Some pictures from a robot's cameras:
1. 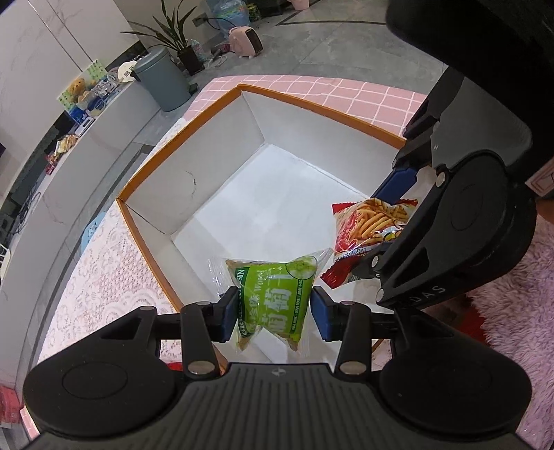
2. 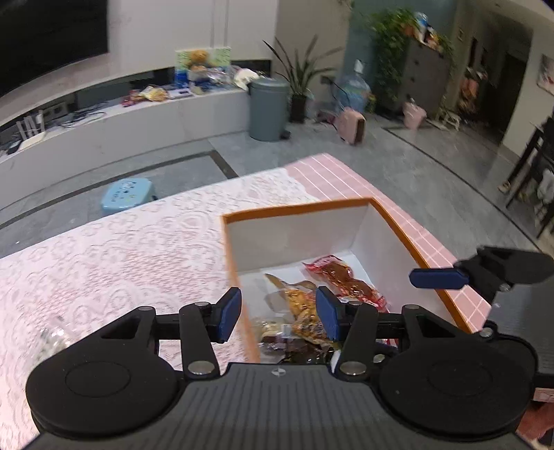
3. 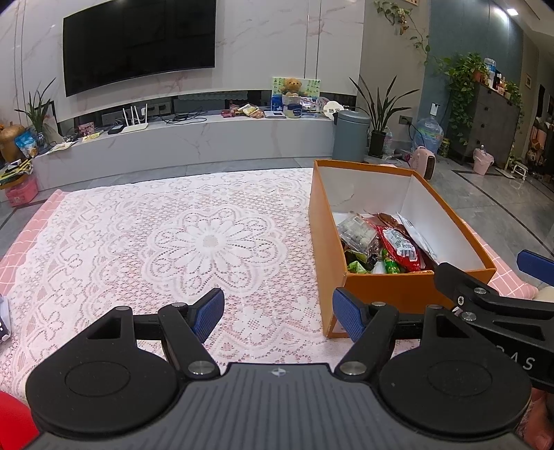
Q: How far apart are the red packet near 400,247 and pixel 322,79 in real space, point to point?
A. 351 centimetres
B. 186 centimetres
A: B
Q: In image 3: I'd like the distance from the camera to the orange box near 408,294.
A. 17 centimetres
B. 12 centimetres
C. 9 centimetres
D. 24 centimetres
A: D
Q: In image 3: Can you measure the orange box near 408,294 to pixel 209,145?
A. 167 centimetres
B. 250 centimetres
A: A
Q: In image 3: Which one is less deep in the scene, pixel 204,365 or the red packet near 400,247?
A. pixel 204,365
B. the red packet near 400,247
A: A
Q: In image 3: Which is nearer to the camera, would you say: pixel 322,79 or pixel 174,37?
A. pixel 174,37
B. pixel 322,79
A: A
